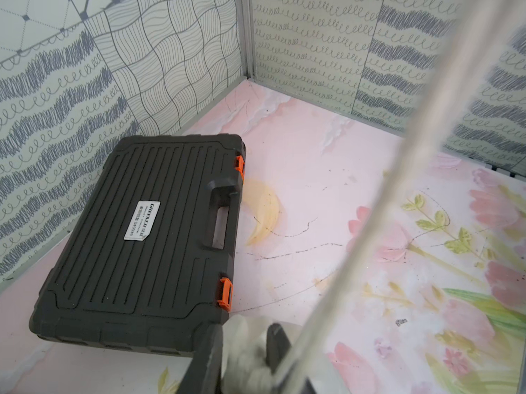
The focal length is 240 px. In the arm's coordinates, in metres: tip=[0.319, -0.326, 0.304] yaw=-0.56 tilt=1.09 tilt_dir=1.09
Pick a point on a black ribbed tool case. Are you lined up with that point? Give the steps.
Black ribbed tool case: pixel (138, 287)
Spot straight below the gripper: (275, 370)
Offset right in the image ≈ -0.181 m
Offset up in the image ≈ 0.089 m
Image right, in the arm's axes = (cos(yaw), sin(yaw)) = (cos(-0.56), sin(-0.56)) = (0.847, -0.531)
Image up, in the arm's axes = (-sin(yaw), cos(yaw)) = (0.531, 0.847)
Move = offset right * image right + offset up * image up = -0.181 * (0.847, -0.531) + 0.089 * (0.531, 0.847) = (-0.106, 0.171) m
Goal = tip + move = (0.319, -0.326) + (-0.106, 0.171) = (0.213, -0.155) m
Distance to move = sqrt((-0.106)^2 + 0.171^2) = 0.201 m
Lined up (within 0.02 m)? 0.201 >= 0.02, so no
